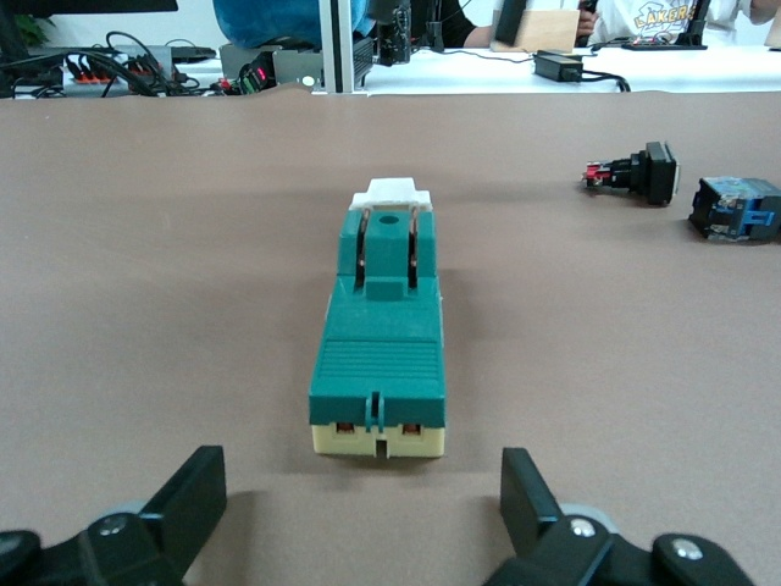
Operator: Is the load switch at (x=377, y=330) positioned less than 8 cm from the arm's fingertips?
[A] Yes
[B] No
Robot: A
